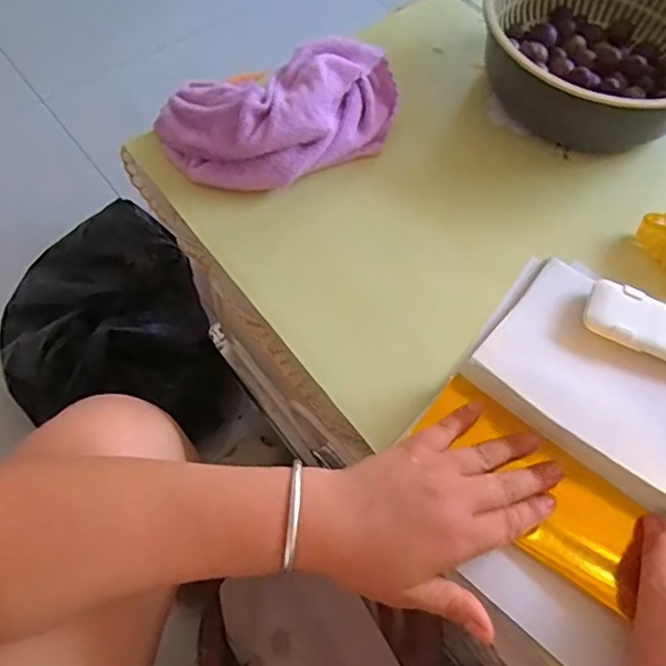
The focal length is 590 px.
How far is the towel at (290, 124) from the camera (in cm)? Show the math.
Edges: (168, 158), (395, 80)
Physical size ~ 20.6 cm
Size in pixels = sqrt((395 - 168)**2 + (158 - 80)**2) = 240 px
Distance = focal length * physical size / size in pixels = 590 * 20.6 / 240 = 50.6 cm
